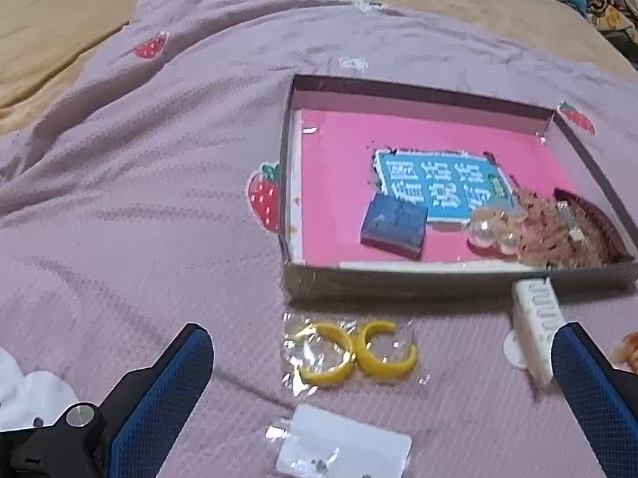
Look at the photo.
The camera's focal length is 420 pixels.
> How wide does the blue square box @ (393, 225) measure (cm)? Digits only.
4.3
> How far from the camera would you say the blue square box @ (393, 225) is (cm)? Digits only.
28.9
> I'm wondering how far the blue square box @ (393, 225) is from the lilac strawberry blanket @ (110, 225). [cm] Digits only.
20.8
